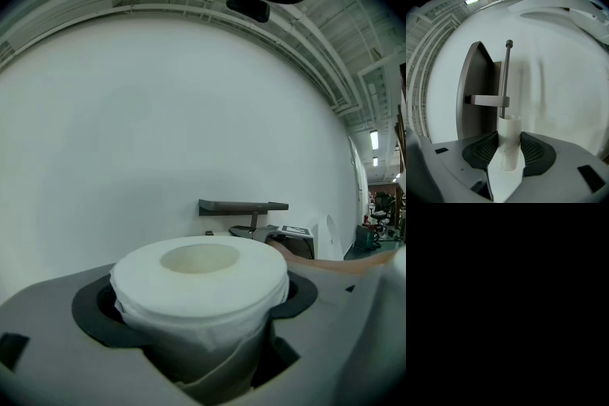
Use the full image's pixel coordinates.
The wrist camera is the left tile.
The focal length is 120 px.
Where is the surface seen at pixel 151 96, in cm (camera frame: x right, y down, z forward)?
(-17.7, -37.1, 31.2)

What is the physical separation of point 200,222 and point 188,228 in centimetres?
4.1

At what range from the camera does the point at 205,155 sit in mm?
369

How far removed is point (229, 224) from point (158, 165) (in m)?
0.288

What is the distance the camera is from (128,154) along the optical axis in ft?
0.981

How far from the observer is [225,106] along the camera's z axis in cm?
39.7

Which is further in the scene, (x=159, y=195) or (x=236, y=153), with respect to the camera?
(x=236, y=153)

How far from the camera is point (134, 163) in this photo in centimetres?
30.5

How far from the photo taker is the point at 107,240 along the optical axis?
0.920ft

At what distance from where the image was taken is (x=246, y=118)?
0.427 meters

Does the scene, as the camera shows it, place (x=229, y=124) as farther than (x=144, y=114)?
Yes

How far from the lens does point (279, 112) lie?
50.4cm

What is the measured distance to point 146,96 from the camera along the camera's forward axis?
0.307m

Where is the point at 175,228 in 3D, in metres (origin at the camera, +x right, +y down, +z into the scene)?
(-0.080, 0.073, 0.340)

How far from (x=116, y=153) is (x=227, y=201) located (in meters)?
0.371

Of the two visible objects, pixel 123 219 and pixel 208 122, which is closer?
pixel 123 219

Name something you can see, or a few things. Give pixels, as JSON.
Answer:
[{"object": "roll", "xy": [201, 277]}]

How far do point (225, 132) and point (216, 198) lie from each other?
0.798ft
